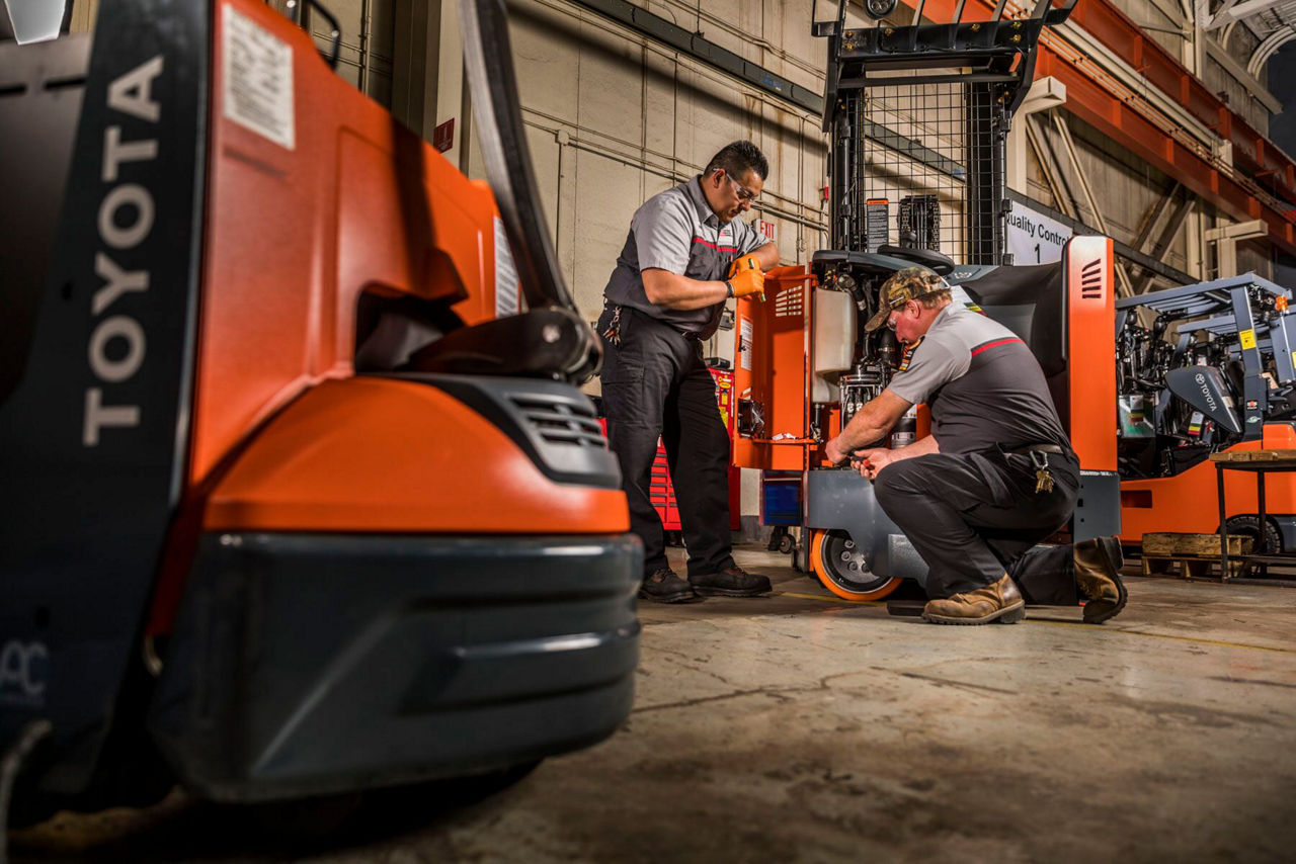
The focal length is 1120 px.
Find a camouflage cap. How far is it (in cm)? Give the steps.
Pixel: (905, 291)
Edge pixels: (865, 326), (935, 273)
Span in the image = √((935 - 865)² + (326 - 273)²) = 88 px
Actual span ≈ 29.2 cm
Depth = focal length × actual span / span in the image = 1120 × 29.2 / 88 = 371.6 cm
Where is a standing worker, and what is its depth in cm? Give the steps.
Pixel: (671, 366)
Edge pixels: (671, 600), (722, 149)
Span in the image = √((722 - 671)² + (600 - 149)²) = 454 px
Actual span ≈ 154.2 cm
Depth = focal length × actual span / span in the image = 1120 × 154.2 / 454 = 380.4 cm
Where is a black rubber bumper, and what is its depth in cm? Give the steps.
Pixel: (394, 659)
Edge pixels: (157, 693), (635, 627)
Span in the image = √((635 - 157)² + (693 - 627)²) = 483 px
Actual span ≈ 68.0 cm
Depth = focal length × actual span / span in the image = 1120 × 68.0 / 483 = 157.7 cm
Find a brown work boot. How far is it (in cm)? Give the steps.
Pixel: (979, 606)
Edge pixels: (923, 614), (1024, 600)
Span in the image = √((1024 - 923)² + (614 - 600)²) = 102 px
Actual span ≈ 31.8 cm
Depth = focal length × actual span / span in the image = 1120 × 31.8 / 102 = 349.2 cm
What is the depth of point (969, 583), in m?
3.532
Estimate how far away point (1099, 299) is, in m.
3.995
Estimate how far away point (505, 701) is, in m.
1.634
